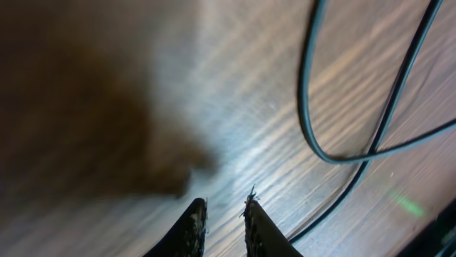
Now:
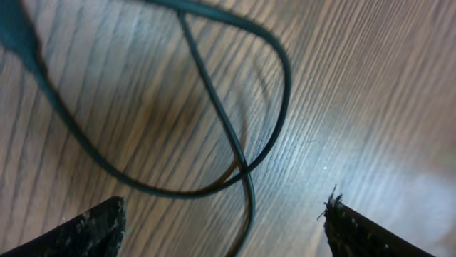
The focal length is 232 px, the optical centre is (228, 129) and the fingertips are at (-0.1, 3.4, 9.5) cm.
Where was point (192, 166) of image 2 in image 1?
[344, 128]
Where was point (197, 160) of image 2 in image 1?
[350, 124]
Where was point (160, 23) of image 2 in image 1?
out of view
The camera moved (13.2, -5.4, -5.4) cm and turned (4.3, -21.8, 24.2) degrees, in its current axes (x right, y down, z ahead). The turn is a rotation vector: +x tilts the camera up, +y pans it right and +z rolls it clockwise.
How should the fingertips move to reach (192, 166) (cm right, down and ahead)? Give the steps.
Match in image 1: (344, 128)
Lens distortion: small
Corrected for the turn = (344, 128) rotated by (-4.3, 21.8, -24.2) degrees = (472, 62)
Disparity in x = 472 - 192 = 280 px
Pixels from centre = 472 - 228 = 244 px
Depth = (focal length × move right - pixels from centre × move ahead) / disparity = (232 × 13.2 - 244 × (-5.4)) / 280 = (3062.4 - (-1317.6)) / 280 = 4380 / 280 = 15.6 cm
Right of the camera = (x - centre x) × depth / focal length = (192 - 228) × 15.6 / 232 = -2.4 cm
Down from the camera = (y - centre y) × depth / focal length = (166 - 129) × 15.6 / 232 = 2.5 cm
Offset = (right, down, depth) - fingertips = (-2.4, 2.5, 15.6) - (-0.1, 3.4, 9.5) = (-2.3, -0.9, 6.1) cm
Between the fingers? no
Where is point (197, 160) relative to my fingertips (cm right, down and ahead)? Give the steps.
Match in image 1: (350, 124)
Lens distortion: small
Corrected for the turn = (350, 124) rotated by (-4.3, 21.8, -24.2) degrees = (479, 53)
Disparity in x = 479 - 197 = 282 px
Pixels from centre = 479 - 228 = 251 px
Depth = (focal length × move right - pixels from centre × move ahead) / disparity = (232 × 13.2 - 251 × (-5.4)) / 282 = (3062.4 - (-1355.4)) / 282 = 4417.8 / 282 = 15.7 cm
Right of the camera = (x - centre x) × depth / focal length = (197 - 228) × 15.7 / 232 = -2.1 cm
Down from the camera = (y - centre y) × depth / focal length = (160 - 129) × 15.7 / 232 = 2.1 cm
Offset = (right, down, depth) - fingertips = (-2.1, 2.1, 15.7) - (-0.1, 3.4, 9.5) = (-2.0, -1.3, 6.2) cm
Between the fingers? no
